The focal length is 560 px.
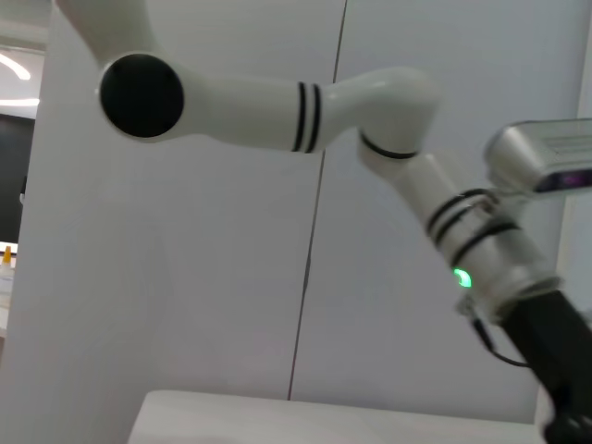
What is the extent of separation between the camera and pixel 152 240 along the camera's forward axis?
2.364 feet

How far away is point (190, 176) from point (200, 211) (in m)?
0.047

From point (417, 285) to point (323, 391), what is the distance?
193mm

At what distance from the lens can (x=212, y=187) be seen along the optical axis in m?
0.728

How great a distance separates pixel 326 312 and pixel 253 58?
1.134ft

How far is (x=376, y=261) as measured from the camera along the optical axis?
2.490 feet

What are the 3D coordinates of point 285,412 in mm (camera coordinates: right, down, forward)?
(-21, 237, 706)

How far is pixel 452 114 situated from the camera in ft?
2.503

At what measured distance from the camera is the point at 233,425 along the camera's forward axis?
25.28 inches

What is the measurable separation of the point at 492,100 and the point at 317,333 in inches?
15.63

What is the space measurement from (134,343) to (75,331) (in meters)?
0.074

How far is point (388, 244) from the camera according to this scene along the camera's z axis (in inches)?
29.91

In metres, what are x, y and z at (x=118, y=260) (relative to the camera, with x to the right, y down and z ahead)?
(-0.233, 0.047, 0.716)

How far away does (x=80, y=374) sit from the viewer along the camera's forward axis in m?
0.713

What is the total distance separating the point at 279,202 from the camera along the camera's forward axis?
2.431ft

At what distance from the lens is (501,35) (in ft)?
2.519

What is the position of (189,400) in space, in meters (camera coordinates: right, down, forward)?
(-0.140, 0.218, 0.696)

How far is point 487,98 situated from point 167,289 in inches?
19.66
